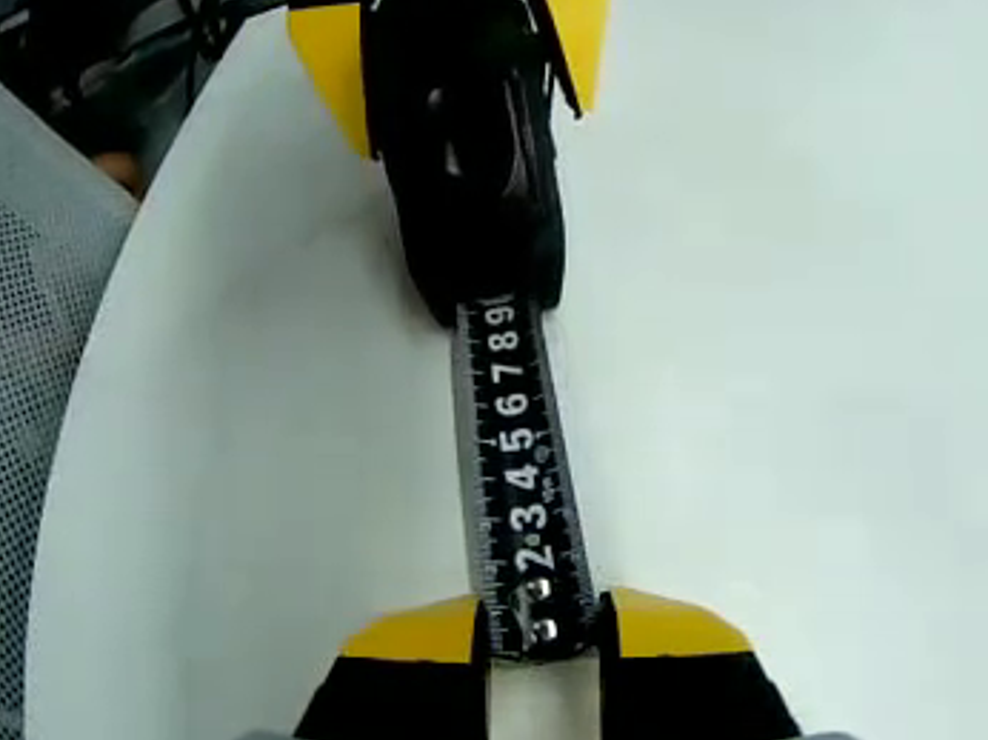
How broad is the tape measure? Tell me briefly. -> It measures about 2.5 cm.
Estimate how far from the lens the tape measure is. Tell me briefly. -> About 11.3 cm.
